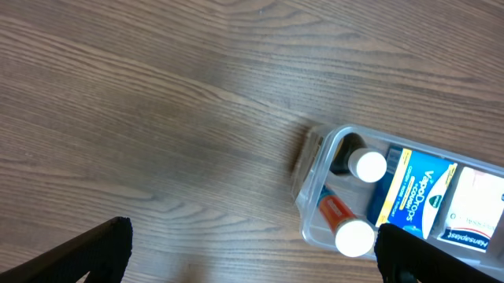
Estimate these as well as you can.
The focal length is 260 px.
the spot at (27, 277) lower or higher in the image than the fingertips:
lower
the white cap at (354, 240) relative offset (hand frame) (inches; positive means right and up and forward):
(3.5, -4.0, 3.6)
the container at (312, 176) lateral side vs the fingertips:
right
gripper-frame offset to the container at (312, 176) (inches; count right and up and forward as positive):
(2.5, -3.3, 6.4)
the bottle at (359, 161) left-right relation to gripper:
right
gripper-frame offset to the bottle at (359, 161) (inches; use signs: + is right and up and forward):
(3.9, -1.9, 5.3)
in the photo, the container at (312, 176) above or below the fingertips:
above
